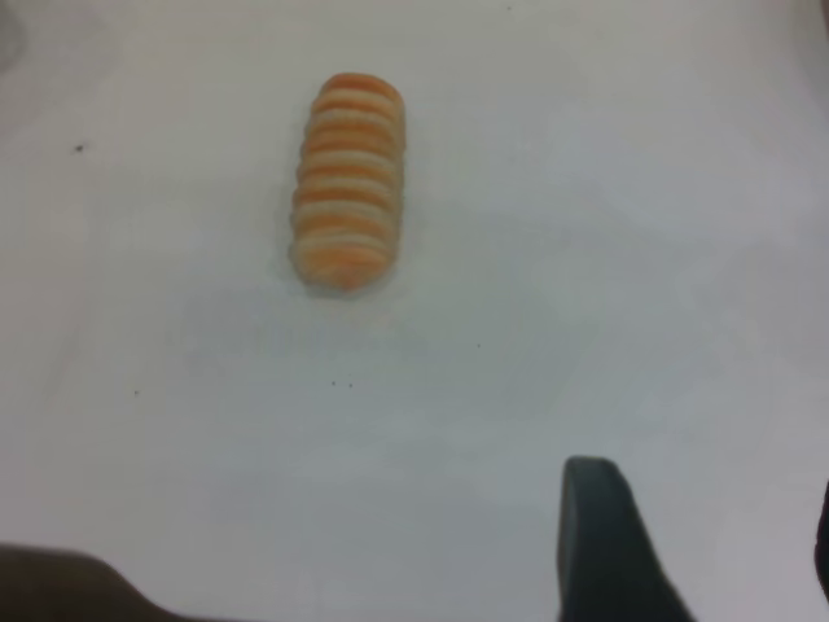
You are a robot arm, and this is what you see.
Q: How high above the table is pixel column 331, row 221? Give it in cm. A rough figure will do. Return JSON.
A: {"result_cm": 4}
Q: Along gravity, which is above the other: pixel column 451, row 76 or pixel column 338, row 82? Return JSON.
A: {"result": "pixel column 338, row 82"}
